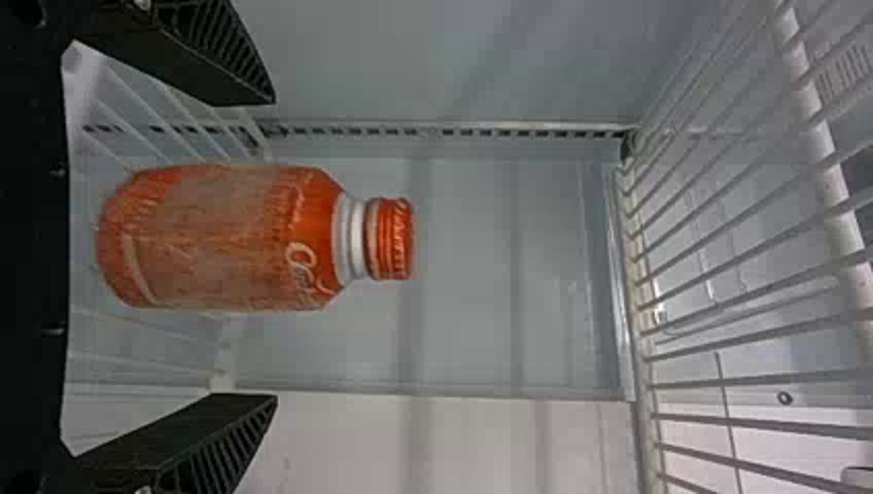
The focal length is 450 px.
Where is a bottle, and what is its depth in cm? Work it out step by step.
Position in the image: (241, 239)
Edge pixels: (97, 237), (412, 237)
Size in the image = 412 − 97 = 315 px
Actual size ≈ 12.9 cm
Distance = focal length × actual size / size in the image = 450 × 12.9 / 315 = 18.4 cm
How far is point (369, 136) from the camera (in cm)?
34.5
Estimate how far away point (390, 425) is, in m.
0.292
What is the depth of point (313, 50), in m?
0.265
